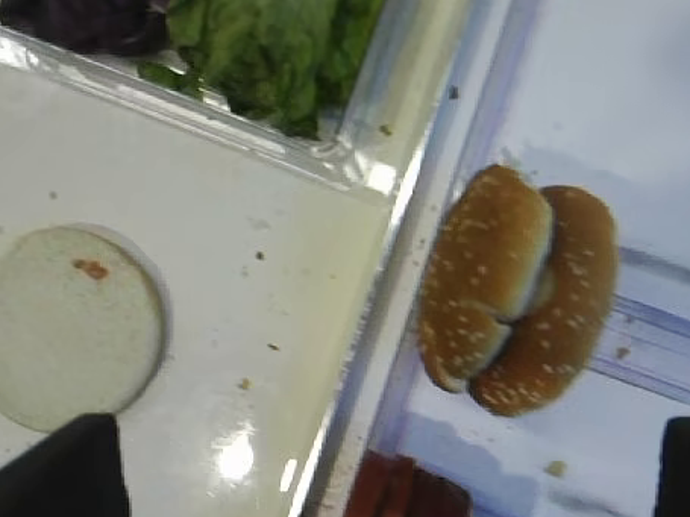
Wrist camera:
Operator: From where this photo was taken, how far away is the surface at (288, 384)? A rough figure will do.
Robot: Approximately 0.34 m.
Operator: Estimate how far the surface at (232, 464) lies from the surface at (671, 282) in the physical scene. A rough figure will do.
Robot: Approximately 0.22 m.
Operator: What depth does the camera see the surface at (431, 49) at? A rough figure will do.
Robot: Approximately 0.35 m.
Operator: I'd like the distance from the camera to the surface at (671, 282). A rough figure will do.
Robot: Approximately 0.33 m.
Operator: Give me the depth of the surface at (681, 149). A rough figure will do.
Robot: Approximately 0.33 m.
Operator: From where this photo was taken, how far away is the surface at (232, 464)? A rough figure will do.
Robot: Approximately 0.35 m.
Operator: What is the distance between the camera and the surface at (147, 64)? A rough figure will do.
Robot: Approximately 0.36 m.
